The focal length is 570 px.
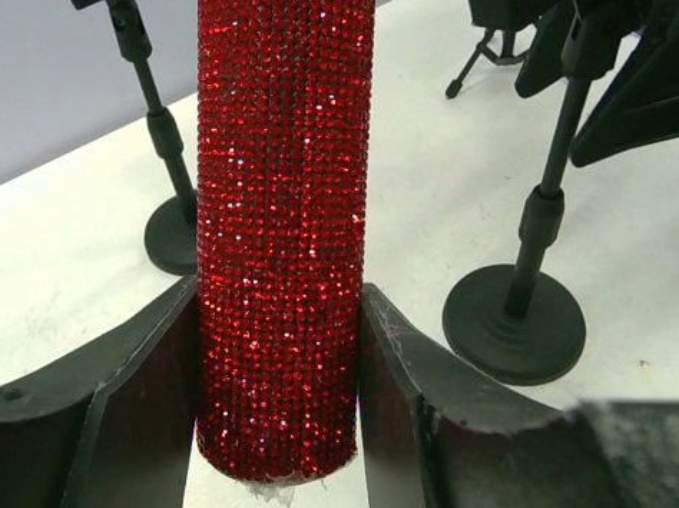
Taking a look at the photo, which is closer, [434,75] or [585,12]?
[585,12]

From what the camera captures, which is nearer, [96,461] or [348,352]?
[96,461]

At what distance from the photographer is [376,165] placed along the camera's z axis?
614 mm

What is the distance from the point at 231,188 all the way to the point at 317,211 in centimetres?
1.8

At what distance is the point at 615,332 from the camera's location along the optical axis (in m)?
0.466

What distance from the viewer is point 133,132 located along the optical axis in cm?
68.4

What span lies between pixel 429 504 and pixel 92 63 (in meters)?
0.696

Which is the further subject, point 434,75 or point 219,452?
point 434,75

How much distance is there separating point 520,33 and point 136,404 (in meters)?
0.784

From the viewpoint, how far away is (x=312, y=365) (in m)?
0.116

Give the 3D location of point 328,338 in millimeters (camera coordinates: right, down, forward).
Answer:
(-2, 17, 118)

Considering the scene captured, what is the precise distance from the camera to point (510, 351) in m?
0.448

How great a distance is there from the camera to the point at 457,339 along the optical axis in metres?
0.459

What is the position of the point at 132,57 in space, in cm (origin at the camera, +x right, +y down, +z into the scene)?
(-15.4, -14.6, 40.1)

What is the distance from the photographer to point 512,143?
0.622 metres

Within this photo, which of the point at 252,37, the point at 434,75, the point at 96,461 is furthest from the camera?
the point at 434,75

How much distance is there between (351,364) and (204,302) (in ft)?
0.114

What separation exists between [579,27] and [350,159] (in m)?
0.222

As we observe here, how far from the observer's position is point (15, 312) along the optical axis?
0.512m

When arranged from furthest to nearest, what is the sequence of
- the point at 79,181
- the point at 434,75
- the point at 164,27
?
the point at 434,75
the point at 164,27
the point at 79,181

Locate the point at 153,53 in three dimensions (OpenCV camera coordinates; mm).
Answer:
(-234, -252, 682)

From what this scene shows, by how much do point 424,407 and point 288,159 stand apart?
5.6 cm

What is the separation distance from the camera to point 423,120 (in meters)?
0.660
